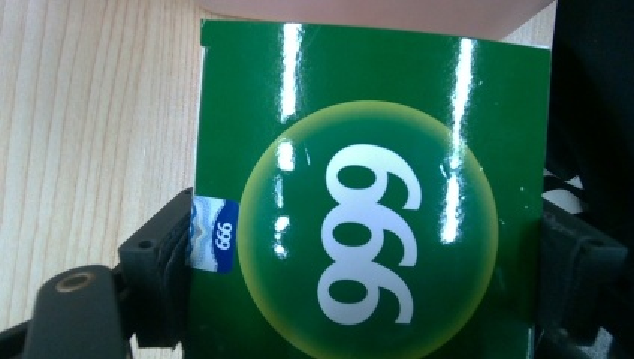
What distance separates the point at x=251, y=74 from the camera?

Roughly 0.071 metres from the viewpoint.

The point at x=395, y=81 is how far from the camera?

Looks like 0.071 metres.

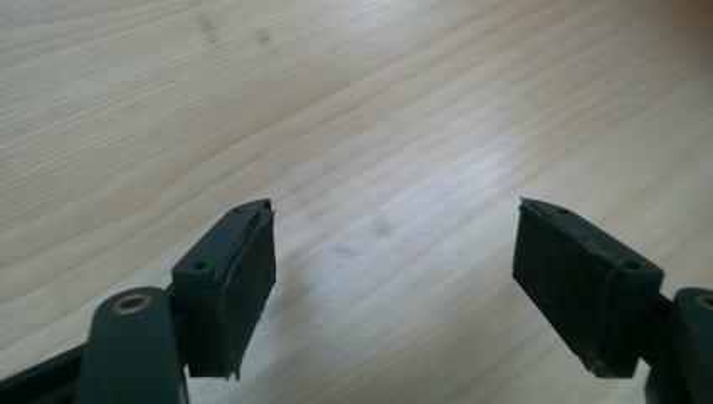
What distance separates the point at x=634, y=318 from the camera?

Roughly 0.070 metres from the viewpoint.

The point at x=612, y=278 is how far from the camera?

Looks like 0.069 metres.

